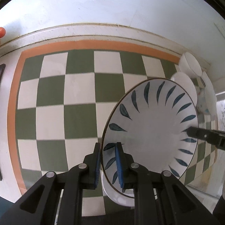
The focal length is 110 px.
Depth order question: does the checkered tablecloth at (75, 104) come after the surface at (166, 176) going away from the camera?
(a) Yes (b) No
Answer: a
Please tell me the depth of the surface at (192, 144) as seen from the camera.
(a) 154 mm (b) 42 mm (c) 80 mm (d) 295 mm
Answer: a
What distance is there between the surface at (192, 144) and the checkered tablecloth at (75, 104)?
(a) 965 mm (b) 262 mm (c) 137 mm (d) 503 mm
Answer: b
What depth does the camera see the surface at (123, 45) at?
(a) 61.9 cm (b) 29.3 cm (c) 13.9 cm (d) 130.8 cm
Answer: b
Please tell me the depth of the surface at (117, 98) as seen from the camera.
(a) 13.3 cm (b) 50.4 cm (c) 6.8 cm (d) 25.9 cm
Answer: d
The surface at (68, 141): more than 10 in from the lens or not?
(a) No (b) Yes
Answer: a
